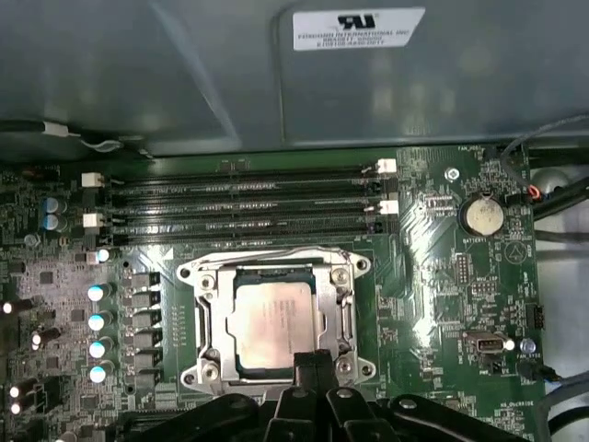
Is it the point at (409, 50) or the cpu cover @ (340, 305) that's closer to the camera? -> the point at (409, 50)
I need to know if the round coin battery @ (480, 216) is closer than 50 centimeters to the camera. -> yes
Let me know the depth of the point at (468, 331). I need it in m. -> approx. 0.195 meters
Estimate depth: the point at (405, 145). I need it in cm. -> approx. 19.9 centimeters
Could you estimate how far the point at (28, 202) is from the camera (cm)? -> approx. 19.5 centimeters
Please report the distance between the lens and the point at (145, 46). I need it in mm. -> approx. 93 millimeters
